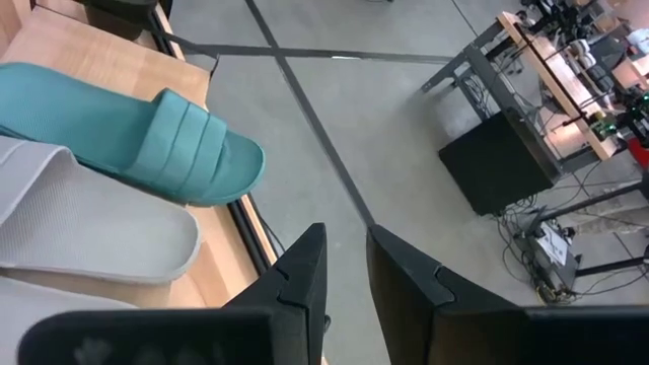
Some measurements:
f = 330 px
[request] Point (151, 115) to point (452, 69), how far in centimetres? Just the number.
[reply] 281.2
[request] So which is further, point (523, 88) or point (563, 314)?
[reply] point (523, 88)
[request] Guess how far point (380, 34) is from the lens. Measure in centimetres. Just the number.
[reply] 298.6
[request] So how far is point (563, 314) from point (380, 34) in centimetres? Just the number.
[reply] 327.3
[request] Report the depth value at point (452, 69). Measure in centimetres. Just the number.
[reply] 271.9
